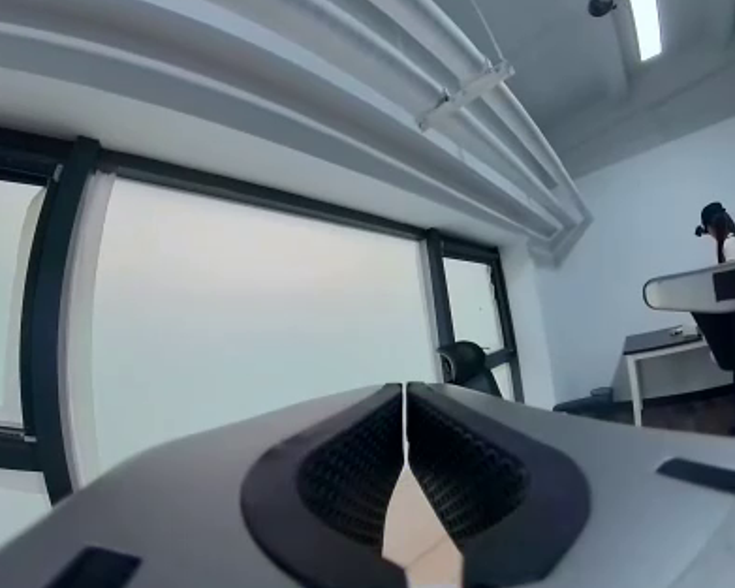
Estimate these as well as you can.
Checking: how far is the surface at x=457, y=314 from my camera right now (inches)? 70.0 inches
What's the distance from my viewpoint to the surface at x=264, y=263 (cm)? 105.0 centimetres
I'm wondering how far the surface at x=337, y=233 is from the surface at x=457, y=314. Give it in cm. 96.5 centimetres
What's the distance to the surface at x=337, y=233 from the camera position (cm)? 129.4 centimetres
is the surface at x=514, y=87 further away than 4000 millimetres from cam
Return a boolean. false
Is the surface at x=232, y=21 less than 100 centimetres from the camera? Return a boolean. true
